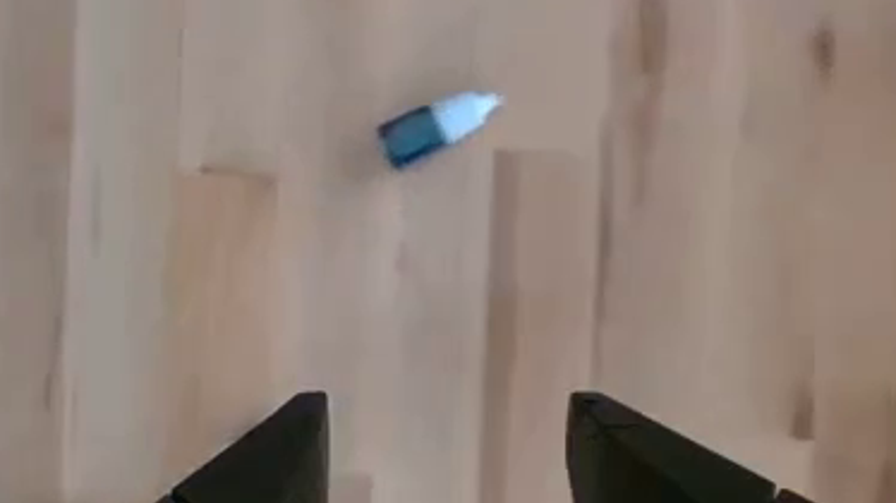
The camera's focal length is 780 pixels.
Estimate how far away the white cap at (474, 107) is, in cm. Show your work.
True span ≈ 2.7 cm
Endpoints: (438, 126), (498, 96)
Apparent span = √((498 − 438)² + (126 − 96)²) = 67 px
Depth = focal length × true span / apparent span = 780 × 2.7 / 67 = 31.4 cm
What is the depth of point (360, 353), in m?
0.322
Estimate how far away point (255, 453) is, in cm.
8.5
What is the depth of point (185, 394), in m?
0.329
